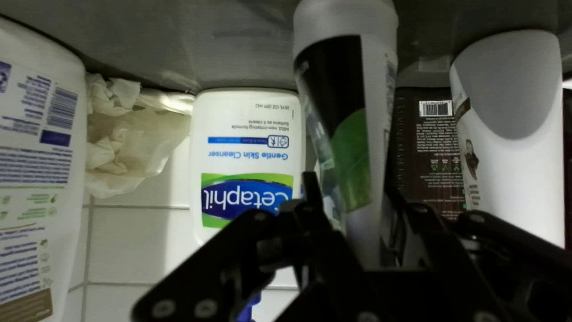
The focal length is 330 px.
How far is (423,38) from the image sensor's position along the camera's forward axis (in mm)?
189

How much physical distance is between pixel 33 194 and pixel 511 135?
0.901 ft

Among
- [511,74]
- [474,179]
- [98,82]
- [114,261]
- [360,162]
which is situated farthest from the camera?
[114,261]

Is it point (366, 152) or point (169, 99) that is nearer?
point (366, 152)

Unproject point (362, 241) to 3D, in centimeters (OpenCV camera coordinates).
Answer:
(2.9, 3.1, 12.4)

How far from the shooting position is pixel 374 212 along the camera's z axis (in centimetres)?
12.5

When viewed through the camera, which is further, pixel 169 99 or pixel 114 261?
pixel 114 261

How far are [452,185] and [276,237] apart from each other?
0.202 m

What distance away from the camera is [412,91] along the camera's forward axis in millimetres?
278

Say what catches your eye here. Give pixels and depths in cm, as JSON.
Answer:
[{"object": "skin cleanser", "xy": [248, 156], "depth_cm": 27.7}, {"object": "dark shelf", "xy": [246, 53], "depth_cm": 21.7}]

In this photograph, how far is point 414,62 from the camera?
8.84 inches

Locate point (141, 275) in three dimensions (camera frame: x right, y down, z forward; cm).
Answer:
(-14.4, 11.4, 32.8)

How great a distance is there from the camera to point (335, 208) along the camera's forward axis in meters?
0.135

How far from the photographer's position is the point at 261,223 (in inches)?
4.56

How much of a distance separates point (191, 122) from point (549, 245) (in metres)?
0.264

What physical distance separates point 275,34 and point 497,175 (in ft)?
0.474

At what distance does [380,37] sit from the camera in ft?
0.451

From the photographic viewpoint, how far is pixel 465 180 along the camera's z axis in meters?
0.230
